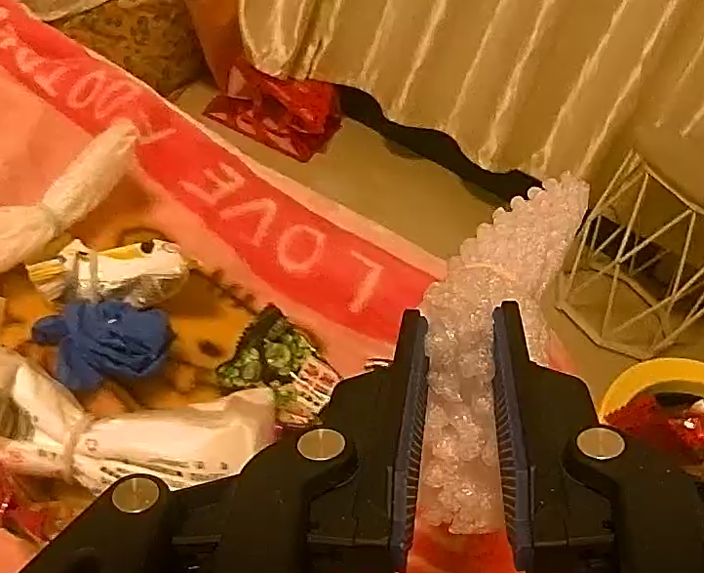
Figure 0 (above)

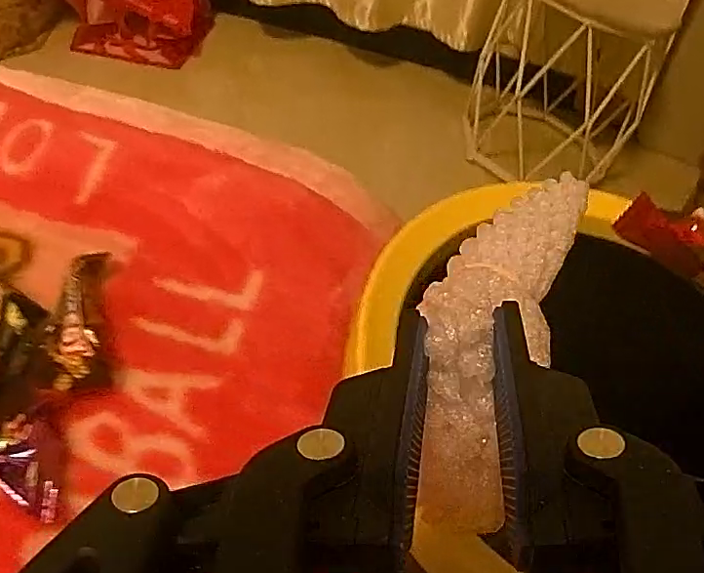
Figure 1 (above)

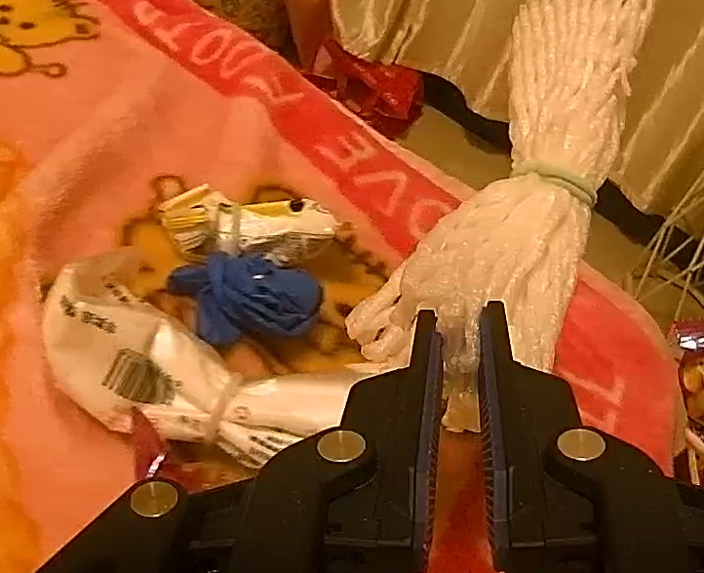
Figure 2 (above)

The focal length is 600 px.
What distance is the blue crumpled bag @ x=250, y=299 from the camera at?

around 28.1 cm

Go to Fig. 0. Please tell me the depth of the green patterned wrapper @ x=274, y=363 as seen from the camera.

around 31.6 cm

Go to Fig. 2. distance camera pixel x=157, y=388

around 21.8 cm

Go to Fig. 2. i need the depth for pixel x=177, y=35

around 46.9 cm

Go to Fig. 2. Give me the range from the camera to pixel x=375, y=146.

around 45.5 cm

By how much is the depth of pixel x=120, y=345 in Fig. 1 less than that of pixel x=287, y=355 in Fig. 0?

6.4 cm

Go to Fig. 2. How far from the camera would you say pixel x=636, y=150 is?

around 134.6 cm

